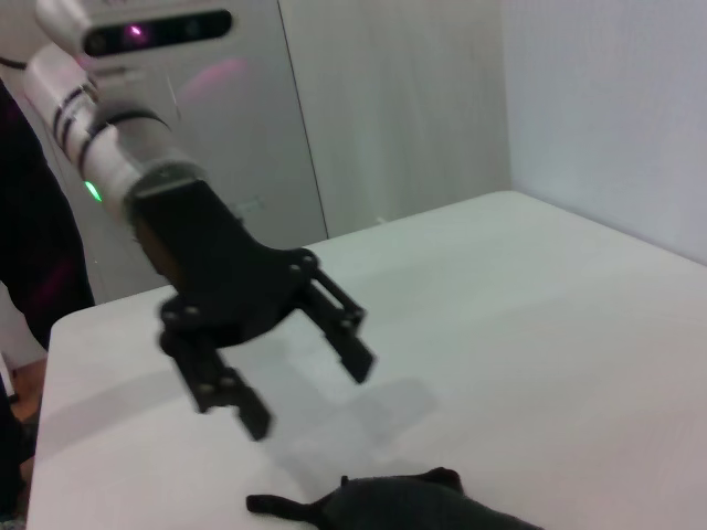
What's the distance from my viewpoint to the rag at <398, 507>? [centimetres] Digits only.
37.0
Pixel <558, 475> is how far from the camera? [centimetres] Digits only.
40.8
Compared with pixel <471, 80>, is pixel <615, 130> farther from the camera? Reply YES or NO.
NO
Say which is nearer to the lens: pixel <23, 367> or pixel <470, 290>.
pixel <470, 290>
